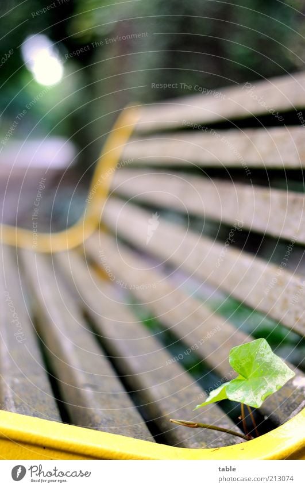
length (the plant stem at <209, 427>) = 6 cm
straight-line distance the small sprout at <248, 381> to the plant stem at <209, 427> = 4 cm
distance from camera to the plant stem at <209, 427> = 45 cm
